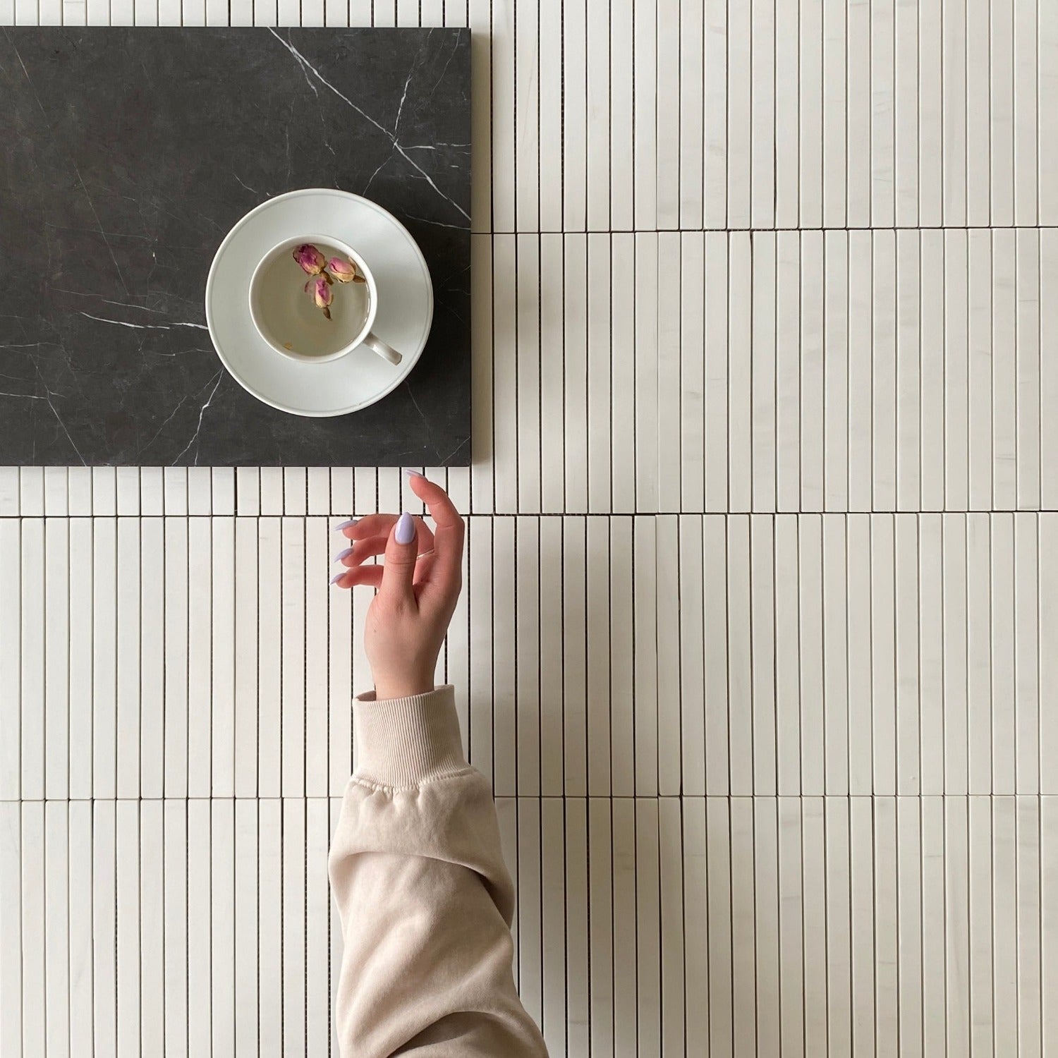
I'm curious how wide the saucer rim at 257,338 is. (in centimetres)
15.0 cm

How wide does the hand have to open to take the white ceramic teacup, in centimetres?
8.4 cm

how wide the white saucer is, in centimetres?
14.9 cm

